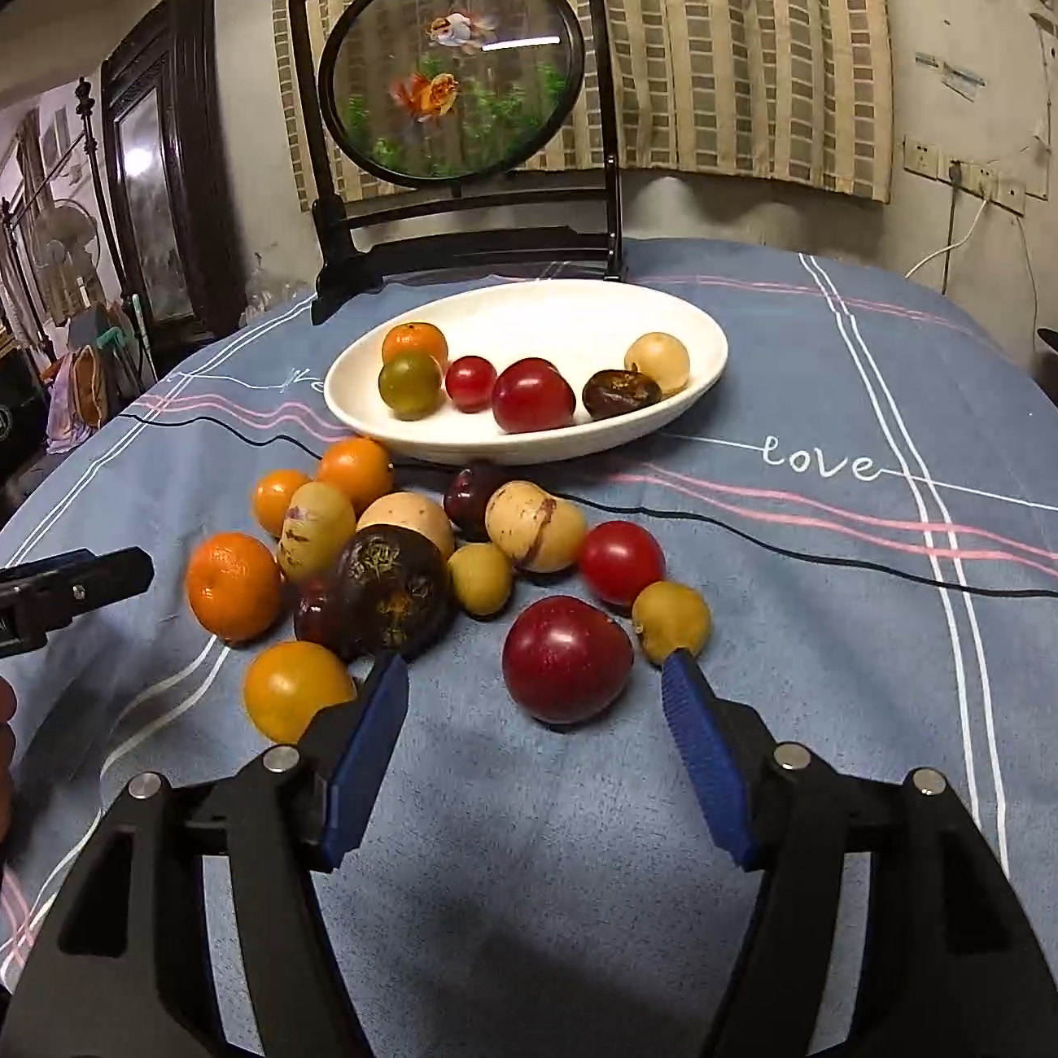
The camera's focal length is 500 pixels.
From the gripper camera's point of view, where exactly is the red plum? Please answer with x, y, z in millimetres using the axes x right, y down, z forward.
(8, 37, 139)
